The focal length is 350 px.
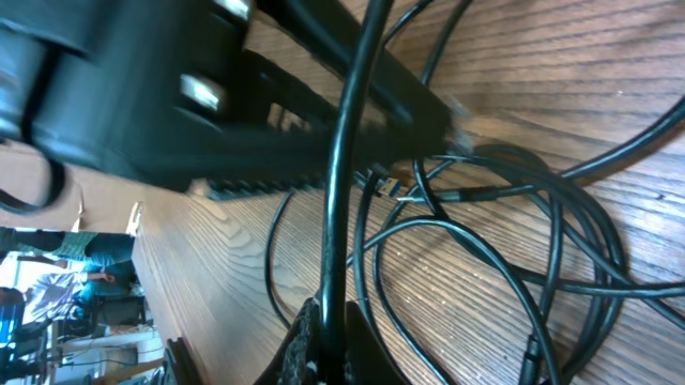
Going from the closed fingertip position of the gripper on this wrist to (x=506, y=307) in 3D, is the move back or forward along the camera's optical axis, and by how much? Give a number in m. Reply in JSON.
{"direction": "forward", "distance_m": 0.075}

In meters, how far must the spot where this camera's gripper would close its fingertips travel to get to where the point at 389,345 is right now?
0.144

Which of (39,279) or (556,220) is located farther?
(39,279)

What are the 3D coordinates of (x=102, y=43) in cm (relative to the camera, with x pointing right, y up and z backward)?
(-5.0, 3.1, -7.3)

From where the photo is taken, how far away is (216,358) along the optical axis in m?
0.402

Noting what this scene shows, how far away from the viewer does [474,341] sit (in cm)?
17.9

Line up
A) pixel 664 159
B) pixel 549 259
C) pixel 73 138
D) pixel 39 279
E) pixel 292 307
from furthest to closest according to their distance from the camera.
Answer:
pixel 39 279 > pixel 292 307 > pixel 549 259 > pixel 664 159 > pixel 73 138

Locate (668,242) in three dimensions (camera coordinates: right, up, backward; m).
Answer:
(0.123, -0.019, -0.129)

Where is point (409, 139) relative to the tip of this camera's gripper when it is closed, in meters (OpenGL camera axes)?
(0.019, 0.049, 0.000)

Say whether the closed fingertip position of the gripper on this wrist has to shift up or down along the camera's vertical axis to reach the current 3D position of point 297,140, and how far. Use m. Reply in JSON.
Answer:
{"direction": "up", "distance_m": 0.047}

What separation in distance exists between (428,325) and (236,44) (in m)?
0.180

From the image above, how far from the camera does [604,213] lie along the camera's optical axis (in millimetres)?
142

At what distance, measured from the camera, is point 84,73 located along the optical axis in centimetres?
7.2

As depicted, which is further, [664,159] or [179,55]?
[664,159]

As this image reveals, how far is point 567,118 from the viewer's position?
0.159 metres

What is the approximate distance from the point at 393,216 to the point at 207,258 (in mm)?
327

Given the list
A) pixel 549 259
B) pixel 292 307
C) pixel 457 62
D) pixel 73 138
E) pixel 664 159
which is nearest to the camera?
pixel 73 138

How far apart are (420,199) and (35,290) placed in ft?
13.467

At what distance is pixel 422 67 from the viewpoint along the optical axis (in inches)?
8.96

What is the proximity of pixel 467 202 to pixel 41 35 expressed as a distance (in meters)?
0.183

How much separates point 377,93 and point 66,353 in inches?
125.25

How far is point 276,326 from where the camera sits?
12.47 inches

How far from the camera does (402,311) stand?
0.215 meters

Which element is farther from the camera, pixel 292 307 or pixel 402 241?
pixel 292 307

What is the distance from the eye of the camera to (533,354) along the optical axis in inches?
6.07

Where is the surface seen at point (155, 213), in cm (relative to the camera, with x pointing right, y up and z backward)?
(-36.7, -4.5, -68.9)

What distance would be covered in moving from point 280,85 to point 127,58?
0.079 m
